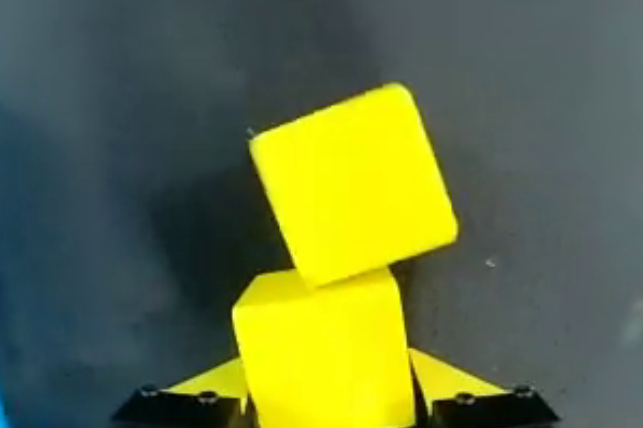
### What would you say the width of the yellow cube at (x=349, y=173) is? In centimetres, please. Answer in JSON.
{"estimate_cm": 2.8}

